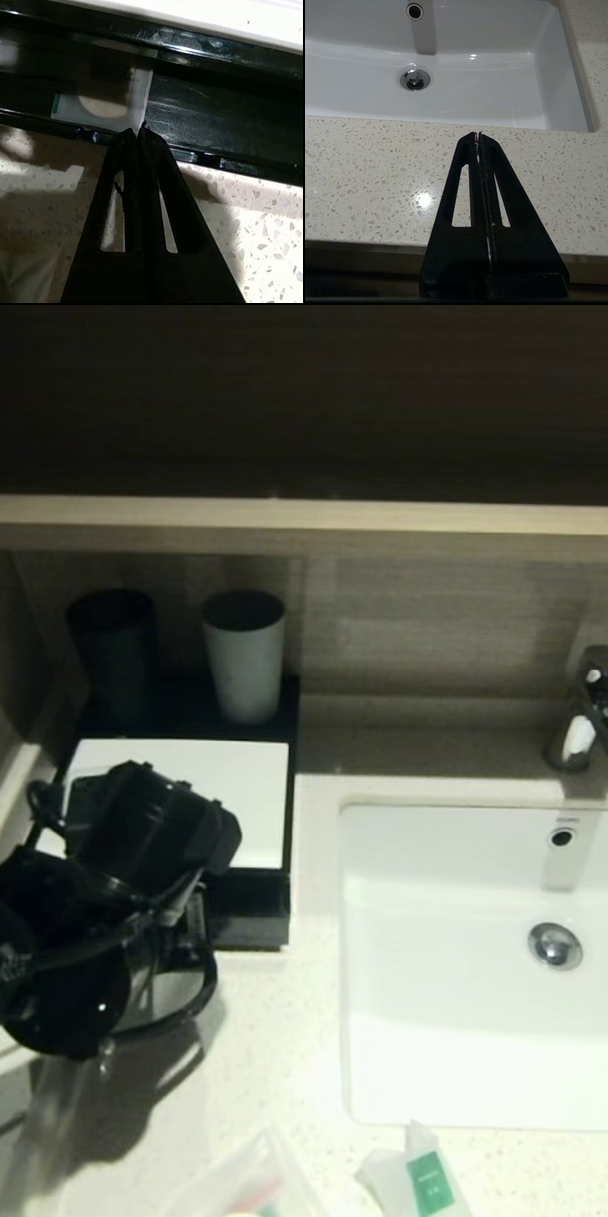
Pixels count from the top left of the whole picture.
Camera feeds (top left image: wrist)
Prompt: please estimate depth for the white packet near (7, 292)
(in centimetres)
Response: 14.2

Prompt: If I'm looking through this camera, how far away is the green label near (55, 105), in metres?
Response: 0.143

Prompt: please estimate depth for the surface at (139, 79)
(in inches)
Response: 5.8

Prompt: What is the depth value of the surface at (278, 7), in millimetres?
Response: 108

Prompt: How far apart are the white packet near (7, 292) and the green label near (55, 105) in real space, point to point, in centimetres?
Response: 8.0

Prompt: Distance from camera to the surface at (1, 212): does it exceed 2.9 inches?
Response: yes

